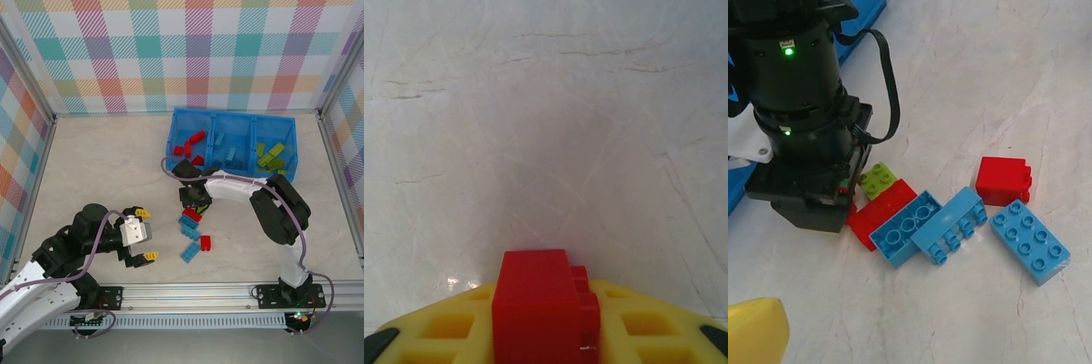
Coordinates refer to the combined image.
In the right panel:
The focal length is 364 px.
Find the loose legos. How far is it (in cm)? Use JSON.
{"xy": [1030, 242], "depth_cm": 27.9}
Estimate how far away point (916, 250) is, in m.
0.310
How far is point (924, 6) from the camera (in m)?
0.524
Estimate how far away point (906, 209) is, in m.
0.316
